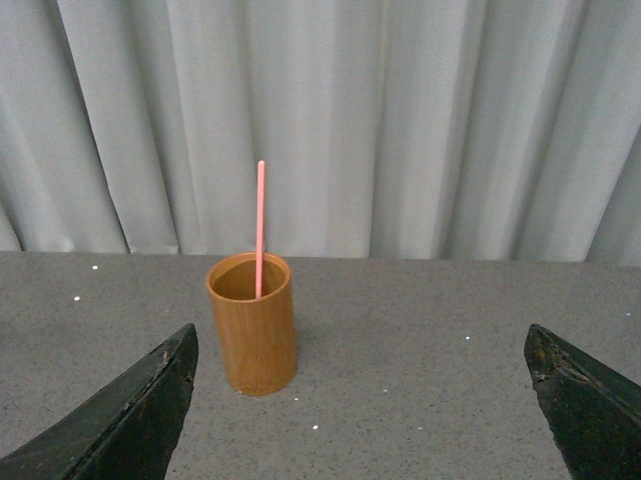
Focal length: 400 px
Q: How far does the hand have to reach forward to get level with the cup?
A: 204mm
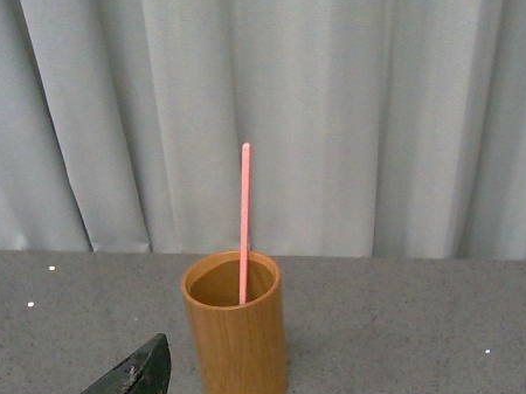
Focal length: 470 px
Q: How far does the hand have to reach forward to get level with the cup near (239, 338)?
A: 202mm
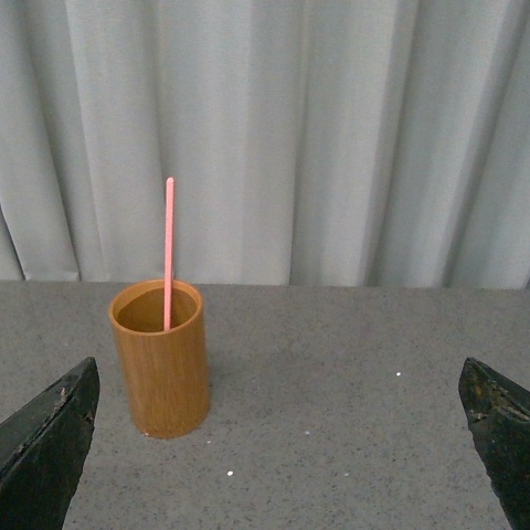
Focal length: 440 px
Q: How far does the hand have to reach forward to get level with the cup near (163, 363)?
A: 202mm
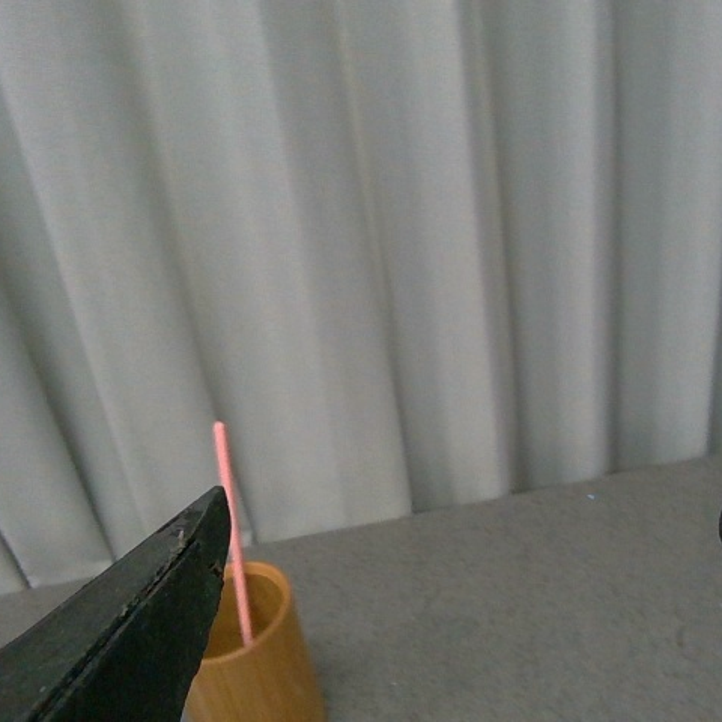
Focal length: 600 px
Q: How far does the hand have to reach forward to get level with the cup?
A: 130mm
